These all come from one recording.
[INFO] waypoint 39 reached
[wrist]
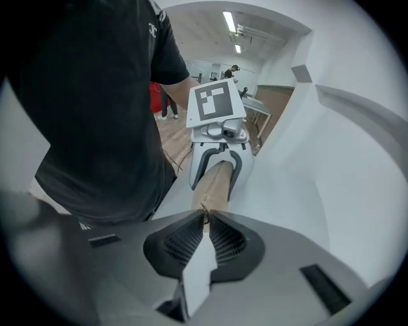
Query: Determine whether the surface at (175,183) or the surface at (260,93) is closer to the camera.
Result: The surface at (175,183).
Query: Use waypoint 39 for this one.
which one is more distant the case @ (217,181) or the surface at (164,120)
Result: The surface at (164,120).
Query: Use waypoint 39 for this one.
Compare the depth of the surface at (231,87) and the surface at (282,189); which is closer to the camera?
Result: The surface at (231,87).
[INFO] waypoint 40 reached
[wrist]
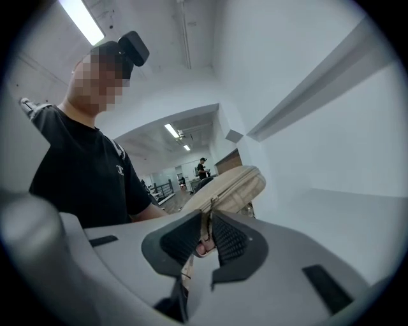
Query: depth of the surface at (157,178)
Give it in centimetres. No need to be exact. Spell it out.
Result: Four hundred ninety-two centimetres.
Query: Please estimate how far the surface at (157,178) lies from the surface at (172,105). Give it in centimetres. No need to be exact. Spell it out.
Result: Four hundred forty-three centimetres.
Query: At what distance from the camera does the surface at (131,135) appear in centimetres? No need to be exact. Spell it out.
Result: One hundred sixty-three centimetres.
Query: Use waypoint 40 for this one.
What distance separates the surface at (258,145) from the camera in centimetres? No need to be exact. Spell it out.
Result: One hundred twenty-five centimetres.
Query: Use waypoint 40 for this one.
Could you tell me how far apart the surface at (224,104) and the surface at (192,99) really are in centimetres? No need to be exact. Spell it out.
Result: Fifty-four centimetres.
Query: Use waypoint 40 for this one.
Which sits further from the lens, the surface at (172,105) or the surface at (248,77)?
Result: The surface at (172,105).
